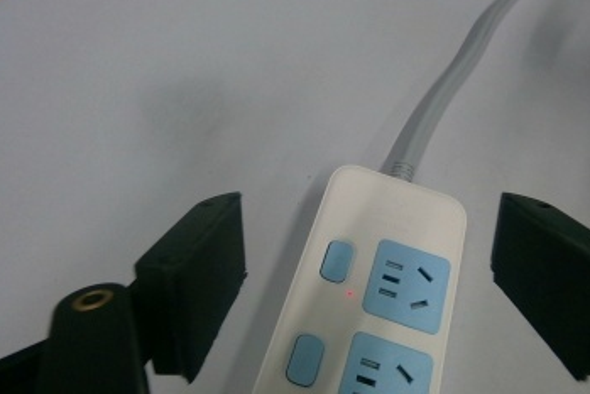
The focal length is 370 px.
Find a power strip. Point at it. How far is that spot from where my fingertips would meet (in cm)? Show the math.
Where the fingertips would meet: pixel (367, 215), depth ≈ 11.4 cm
Power strip: pixel (359, 339), depth ≈ 15.1 cm
Forward = object depth - fingertip depth = 15.1 - 11.4 = 3.7 cm
Right of the fingertips ≈ 0.0 cm
Down from the fingertips ≈ 5.3 cm
Total distance = sqrt(forward^2 + right^2 + down^2) = sqrt(3.7^2 + 0.0^2 + 5.3^2) = 6.5 cm
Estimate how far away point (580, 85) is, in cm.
26.6
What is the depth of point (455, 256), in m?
0.171
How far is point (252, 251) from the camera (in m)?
0.192
